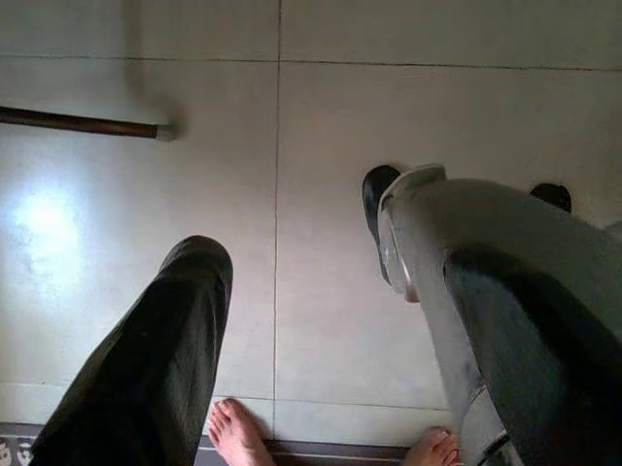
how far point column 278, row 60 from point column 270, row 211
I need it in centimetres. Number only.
22.0

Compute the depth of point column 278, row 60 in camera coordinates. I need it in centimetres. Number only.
56.2

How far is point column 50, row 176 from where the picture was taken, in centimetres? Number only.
62.7

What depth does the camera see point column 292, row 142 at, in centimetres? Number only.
59.3

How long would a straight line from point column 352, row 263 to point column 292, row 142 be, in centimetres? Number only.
21.4

